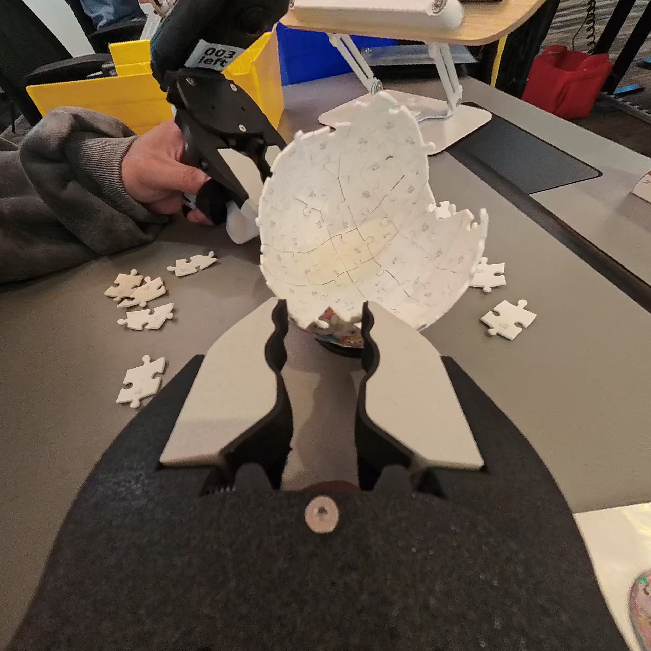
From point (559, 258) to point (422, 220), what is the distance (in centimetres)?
15.3

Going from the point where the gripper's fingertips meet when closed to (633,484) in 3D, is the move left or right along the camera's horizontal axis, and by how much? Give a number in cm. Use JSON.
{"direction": "right", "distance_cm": 15.8}

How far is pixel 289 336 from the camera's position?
0.696 ft

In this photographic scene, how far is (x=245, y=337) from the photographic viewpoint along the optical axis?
99 millimetres

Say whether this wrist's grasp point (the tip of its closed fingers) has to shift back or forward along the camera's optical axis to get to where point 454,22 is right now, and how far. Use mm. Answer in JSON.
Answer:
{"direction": "forward", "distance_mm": 97}

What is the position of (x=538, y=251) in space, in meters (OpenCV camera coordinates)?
(0.187, -0.065, 0.240)

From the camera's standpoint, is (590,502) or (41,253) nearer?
(590,502)

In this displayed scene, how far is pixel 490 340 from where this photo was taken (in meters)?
0.194

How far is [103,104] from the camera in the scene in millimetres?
335

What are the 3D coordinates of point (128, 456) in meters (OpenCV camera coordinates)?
(-0.044, 0.029, 0.061)

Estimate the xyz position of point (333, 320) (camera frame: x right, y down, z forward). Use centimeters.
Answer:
(0.4, -0.2, 13.5)

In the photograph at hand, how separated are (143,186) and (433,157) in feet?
1.086

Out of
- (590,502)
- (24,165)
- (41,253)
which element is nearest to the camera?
(590,502)

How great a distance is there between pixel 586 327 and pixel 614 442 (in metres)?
0.080

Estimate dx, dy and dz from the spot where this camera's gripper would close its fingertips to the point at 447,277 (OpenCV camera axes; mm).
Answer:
(67, -16, 6)

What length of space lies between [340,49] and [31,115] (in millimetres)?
995

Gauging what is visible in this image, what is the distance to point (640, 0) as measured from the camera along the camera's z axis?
261.2 centimetres

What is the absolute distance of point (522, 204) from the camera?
278 millimetres

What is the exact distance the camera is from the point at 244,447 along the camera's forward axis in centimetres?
6.4

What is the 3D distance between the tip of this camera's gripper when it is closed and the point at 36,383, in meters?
0.232

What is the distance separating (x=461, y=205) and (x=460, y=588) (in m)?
0.319

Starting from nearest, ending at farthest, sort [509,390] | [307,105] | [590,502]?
[590,502] < [509,390] < [307,105]

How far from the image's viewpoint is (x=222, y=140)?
215 mm

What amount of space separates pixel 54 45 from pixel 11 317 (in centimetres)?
140.1

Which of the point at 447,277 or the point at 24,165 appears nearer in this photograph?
the point at 447,277

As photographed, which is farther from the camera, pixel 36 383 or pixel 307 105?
pixel 307 105

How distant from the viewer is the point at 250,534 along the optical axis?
0.046 m
